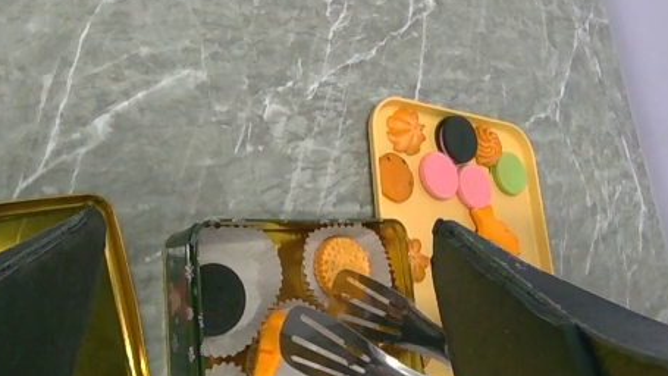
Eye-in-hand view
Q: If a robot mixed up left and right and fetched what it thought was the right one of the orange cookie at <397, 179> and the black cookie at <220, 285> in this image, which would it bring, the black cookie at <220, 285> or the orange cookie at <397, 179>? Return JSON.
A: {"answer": "the black cookie"}
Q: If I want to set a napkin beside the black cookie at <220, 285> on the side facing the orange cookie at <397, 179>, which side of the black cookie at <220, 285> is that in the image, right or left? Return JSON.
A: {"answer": "right"}
